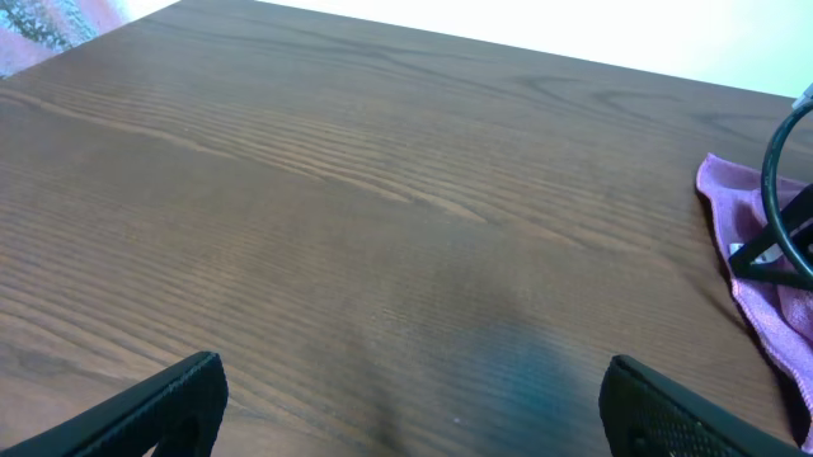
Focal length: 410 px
Prompt: if the hand moves 8.9 inches straight ahead, does it still fall short of the purple cloth located at (x=778, y=305)
Response: nope

Prompt: Lateral offset direction of the purple cloth located at (x=778, y=305) relative to the TCP: left or right?
Response: right

